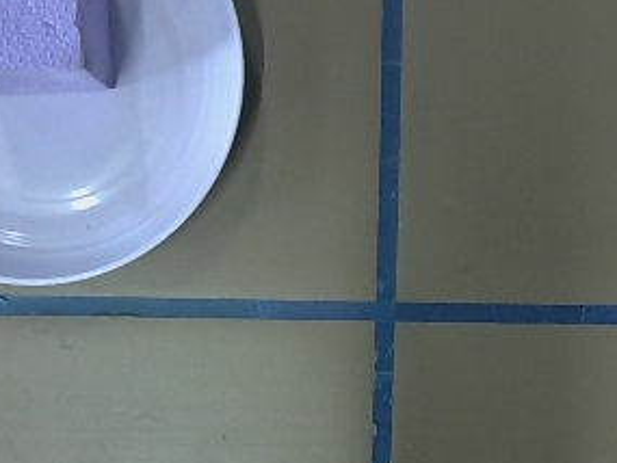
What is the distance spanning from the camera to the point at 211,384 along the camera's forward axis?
1.637ft

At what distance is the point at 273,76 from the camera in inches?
19.42

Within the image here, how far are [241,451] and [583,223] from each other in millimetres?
205

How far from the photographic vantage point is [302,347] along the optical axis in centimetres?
49.7

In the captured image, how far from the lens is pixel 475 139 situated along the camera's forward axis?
0.492 metres

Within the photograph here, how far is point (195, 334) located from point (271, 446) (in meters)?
0.068

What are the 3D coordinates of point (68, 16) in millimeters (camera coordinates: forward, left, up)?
(429, 101, 90)

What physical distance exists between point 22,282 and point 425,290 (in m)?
0.194

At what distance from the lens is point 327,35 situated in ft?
1.614

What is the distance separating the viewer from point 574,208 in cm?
49.1

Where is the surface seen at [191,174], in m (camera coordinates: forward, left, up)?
(0.480, 0.055, 0.027)

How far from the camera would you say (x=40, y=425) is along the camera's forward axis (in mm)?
502

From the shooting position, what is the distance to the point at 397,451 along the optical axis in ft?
1.633

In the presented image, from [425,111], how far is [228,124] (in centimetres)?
9.7

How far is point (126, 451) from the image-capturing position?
0.501 m

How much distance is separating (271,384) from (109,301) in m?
0.090

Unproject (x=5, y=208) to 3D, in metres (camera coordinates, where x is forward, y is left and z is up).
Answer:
(0.493, 0.147, 0.011)
